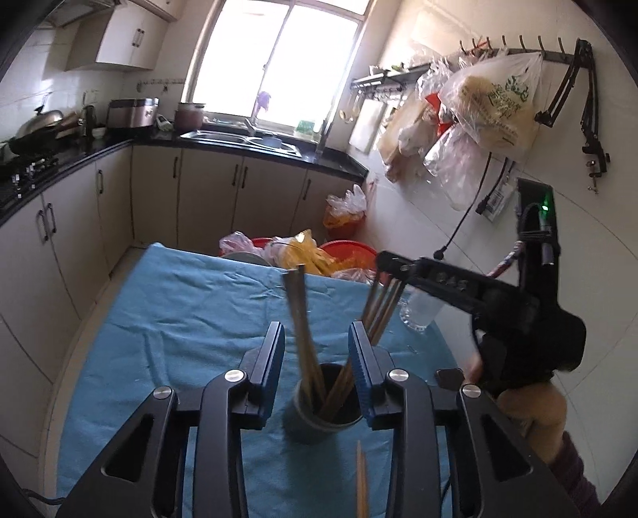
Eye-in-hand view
Input: how far away is pixel x=168, y=212 from pixel x=191, y=338
In m, please. No need to be exact.
Output: 1.3
Input: Which is closer to the camera if you compare pixel x=139, y=235 and pixel x=345, y=412?
Output: pixel x=345, y=412
Input: How far back from the lens is pixel x=144, y=228 in m? No need to be exact.
Output: 1.3
